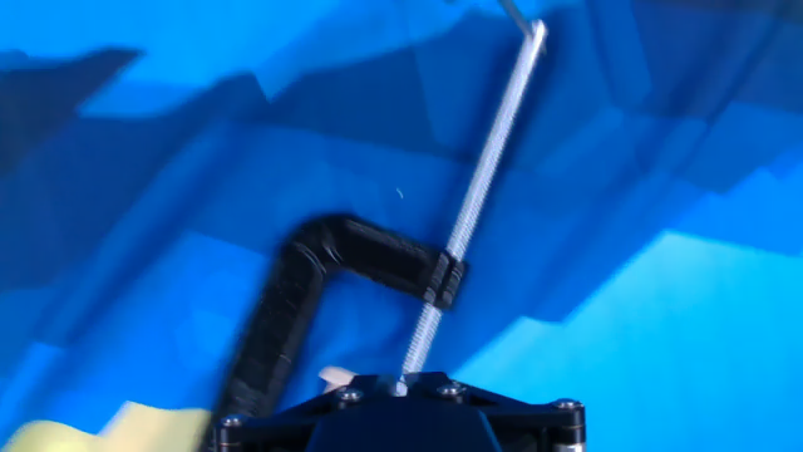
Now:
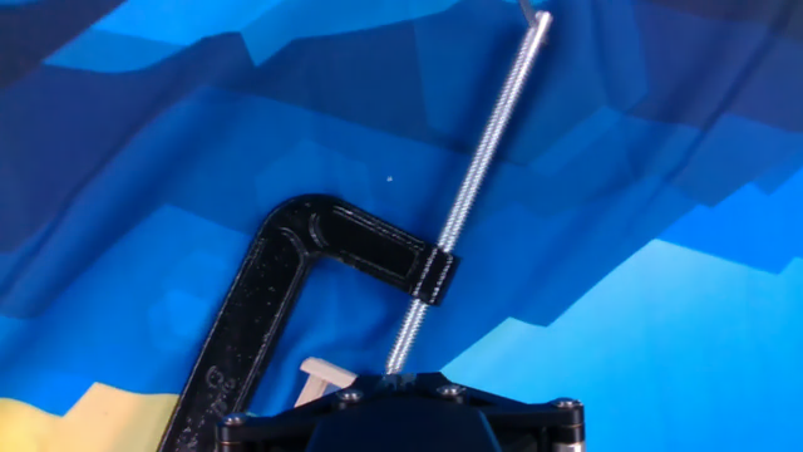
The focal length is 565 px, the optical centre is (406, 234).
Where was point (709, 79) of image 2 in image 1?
[709, 74]
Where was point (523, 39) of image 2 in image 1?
[522, 52]
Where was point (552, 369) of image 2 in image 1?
[571, 370]
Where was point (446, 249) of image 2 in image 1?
[456, 256]
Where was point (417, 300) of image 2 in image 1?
[430, 306]
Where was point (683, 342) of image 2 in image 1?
[702, 337]
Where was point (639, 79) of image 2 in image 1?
[638, 79]
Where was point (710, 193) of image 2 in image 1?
[719, 187]
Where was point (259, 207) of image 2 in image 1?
[275, 227]
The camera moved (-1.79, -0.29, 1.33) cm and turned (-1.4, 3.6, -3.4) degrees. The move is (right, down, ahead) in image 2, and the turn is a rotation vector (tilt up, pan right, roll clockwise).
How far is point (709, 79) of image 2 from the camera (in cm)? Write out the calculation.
Same point in image 1: (709, 74)
Lens distortion: small
With the camera's turn undone = (709, 74) rotated by (1.4, -3.6, 3.4) degrees = (676, 81)
Shift in x = 676 - 709 = -33 px
Pixels from centre = 676 - 406 = 270 px
Depth = (focal length · move right - pixels from centre · move ahead) / shift = (565 · (-1.79) - 270 · 1.33) / (-33) = (-1011.35 - 359.1) / (-33) = -1370.45 / (-33) = 41.5 cm
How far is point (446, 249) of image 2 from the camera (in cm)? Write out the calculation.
Same point in image 1: (456, 256)
Lens distortion: small
With the camera's turn undone = (456, 256) rotated by (1.4, -3.6, 3.4) degrees = (419, 244)
Shift in x = 419 - 446 = -27 px
Pixels from centre = 419 - 406 = 13 px
Depth = (focal length · move right - pixels from centre · move ahead) / shift = (565 · (-1.79) - 13 · 1.33) / (-27) = (-1011.35 - 17.29) / (-27) = -1028.64 / (-27) = 38.1 cm
